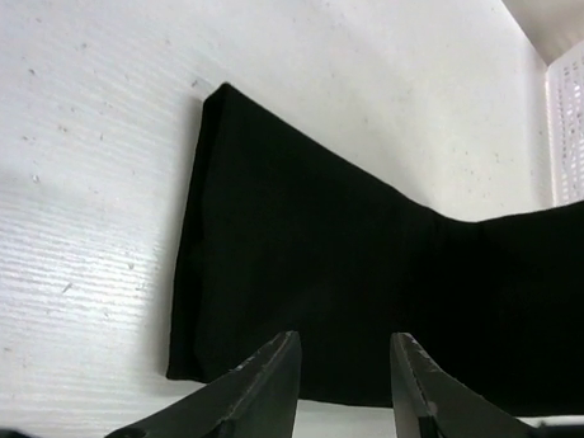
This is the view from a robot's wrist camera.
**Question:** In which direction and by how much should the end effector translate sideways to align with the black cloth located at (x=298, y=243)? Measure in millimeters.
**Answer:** 31 left

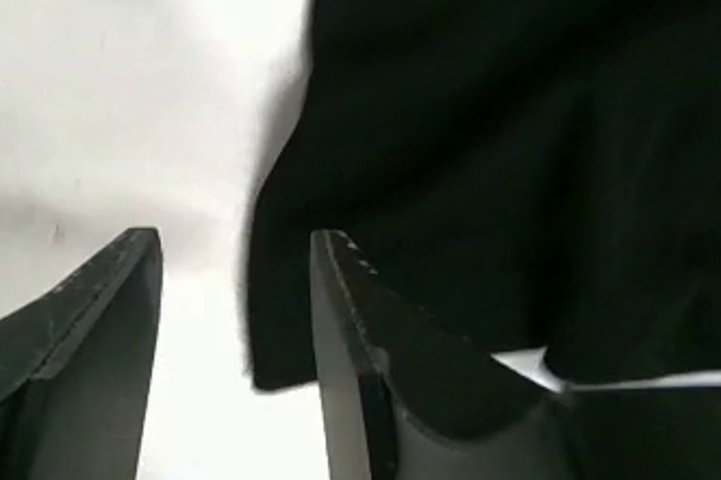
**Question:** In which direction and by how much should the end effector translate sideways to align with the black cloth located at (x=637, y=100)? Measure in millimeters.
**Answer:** 97 right

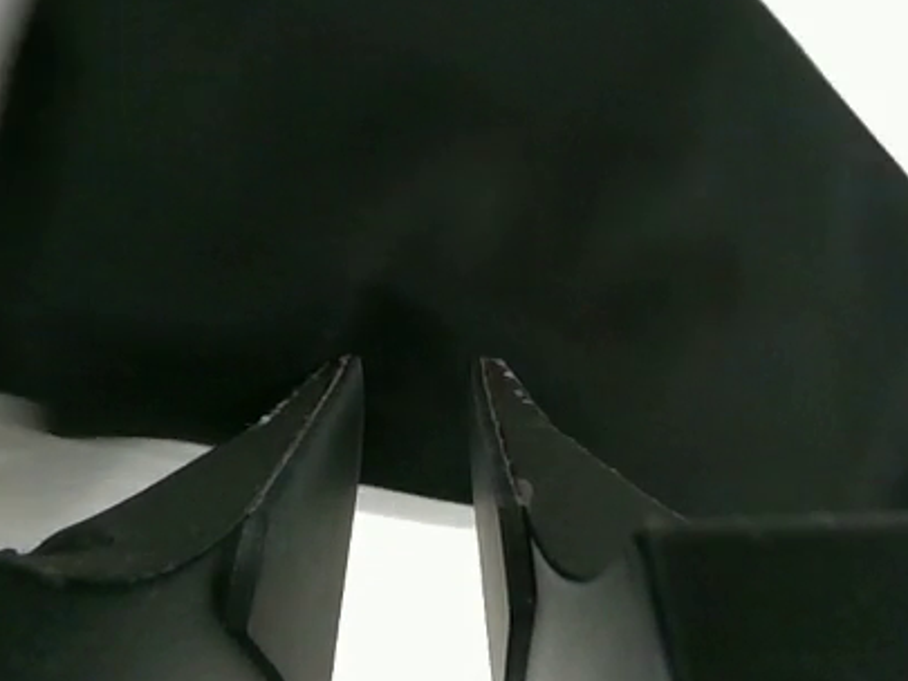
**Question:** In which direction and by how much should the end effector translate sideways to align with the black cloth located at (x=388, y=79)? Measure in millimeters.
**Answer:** 5 left

